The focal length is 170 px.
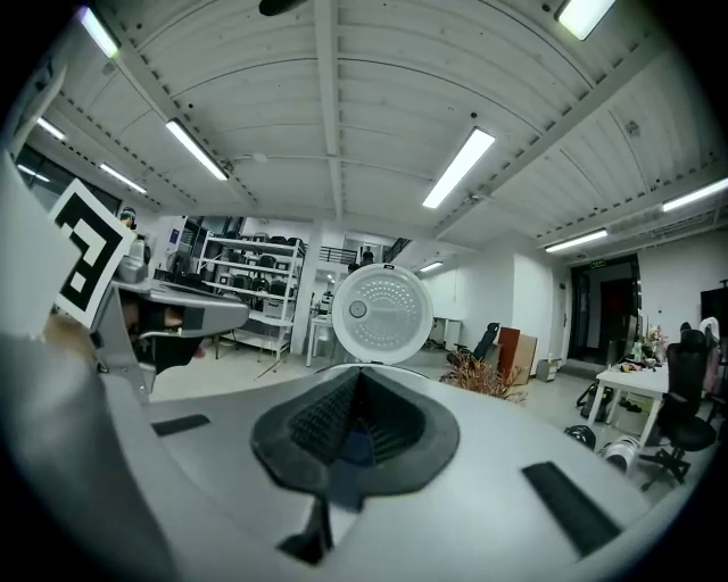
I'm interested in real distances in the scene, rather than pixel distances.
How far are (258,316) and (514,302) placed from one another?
14.265ft

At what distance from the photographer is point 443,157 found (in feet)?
5.234

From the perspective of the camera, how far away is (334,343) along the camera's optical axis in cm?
312.4

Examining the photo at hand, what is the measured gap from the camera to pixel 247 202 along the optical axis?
2.848 metres

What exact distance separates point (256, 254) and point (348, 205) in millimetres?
2087

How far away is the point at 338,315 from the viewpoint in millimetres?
437

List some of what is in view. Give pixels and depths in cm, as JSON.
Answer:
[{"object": "lid", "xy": [381, 315], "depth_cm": 44.6}]

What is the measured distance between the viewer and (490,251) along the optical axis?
3122 mm

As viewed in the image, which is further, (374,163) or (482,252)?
(482,252)

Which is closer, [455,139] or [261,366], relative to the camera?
[455,139]

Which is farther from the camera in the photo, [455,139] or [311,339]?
[311,339]

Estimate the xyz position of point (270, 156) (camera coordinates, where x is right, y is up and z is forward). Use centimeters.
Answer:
(-126.4, 171.0, 180.6)

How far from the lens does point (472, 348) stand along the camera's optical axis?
3164mm

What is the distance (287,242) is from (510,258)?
4.080m

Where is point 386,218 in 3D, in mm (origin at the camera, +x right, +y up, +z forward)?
(436, 1314, 3320)

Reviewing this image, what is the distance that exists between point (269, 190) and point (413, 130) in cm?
259.4

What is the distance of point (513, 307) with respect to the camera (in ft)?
7.936

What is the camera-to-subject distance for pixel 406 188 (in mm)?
2290
